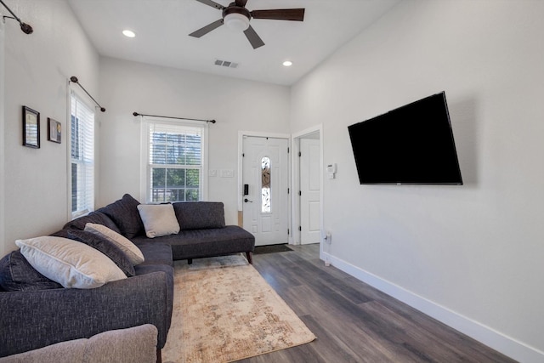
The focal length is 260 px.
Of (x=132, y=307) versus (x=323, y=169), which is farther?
(x=323, y=169)

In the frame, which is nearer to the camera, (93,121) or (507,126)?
(507,126)

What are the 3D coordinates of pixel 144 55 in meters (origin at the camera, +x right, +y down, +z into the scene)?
(-1.88, -1.85, 3.81)

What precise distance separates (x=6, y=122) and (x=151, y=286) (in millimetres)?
1433

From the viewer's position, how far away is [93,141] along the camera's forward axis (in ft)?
11.6

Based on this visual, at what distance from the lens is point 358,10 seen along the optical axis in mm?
2771

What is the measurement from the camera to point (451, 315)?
7.02ft

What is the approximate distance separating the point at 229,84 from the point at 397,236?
3.60 m

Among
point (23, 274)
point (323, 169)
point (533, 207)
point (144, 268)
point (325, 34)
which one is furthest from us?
point (323, 169)

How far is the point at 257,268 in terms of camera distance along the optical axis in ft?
11.6

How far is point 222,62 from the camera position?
399cm

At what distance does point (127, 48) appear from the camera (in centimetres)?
360

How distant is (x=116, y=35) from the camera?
3.29 m

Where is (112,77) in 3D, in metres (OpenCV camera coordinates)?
(-2.40, -1.56, 3.90)

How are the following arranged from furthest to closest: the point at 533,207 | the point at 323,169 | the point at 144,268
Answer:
the point at 323,169 > the point at 144,268 > the point at 533,207

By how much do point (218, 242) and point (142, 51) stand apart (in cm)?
290

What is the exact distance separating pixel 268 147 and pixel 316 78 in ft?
4.77

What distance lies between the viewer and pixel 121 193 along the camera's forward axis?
3924mm

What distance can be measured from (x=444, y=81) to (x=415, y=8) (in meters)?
0.85

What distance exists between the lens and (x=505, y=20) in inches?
71.4

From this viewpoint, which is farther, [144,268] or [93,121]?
[93,121]

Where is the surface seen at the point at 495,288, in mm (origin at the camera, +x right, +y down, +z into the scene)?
(1615, 772, 1867)

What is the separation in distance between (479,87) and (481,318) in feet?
5.71
